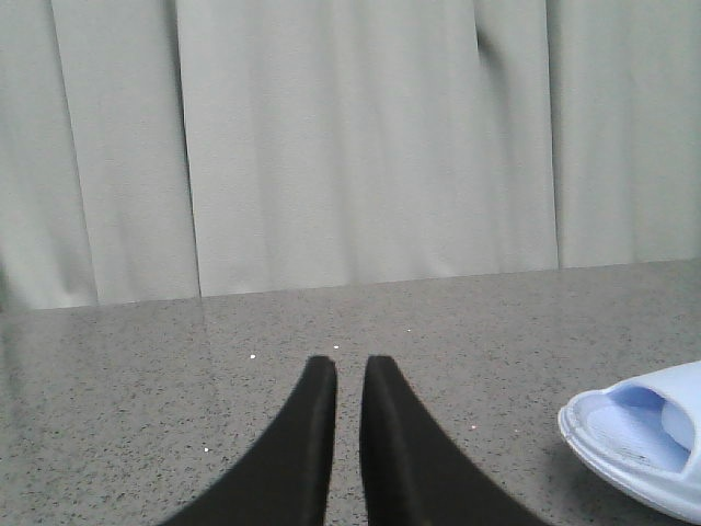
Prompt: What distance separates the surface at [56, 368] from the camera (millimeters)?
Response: Around 473 mm.

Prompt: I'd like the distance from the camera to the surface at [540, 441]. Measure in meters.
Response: It's about 0.32 m away.

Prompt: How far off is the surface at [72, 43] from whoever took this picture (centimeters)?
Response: About 56 cm.

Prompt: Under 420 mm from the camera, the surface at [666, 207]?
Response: nope

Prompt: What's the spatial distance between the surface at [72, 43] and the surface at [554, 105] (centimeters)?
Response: About 53 cm apart.

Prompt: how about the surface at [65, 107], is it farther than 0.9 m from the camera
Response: nope

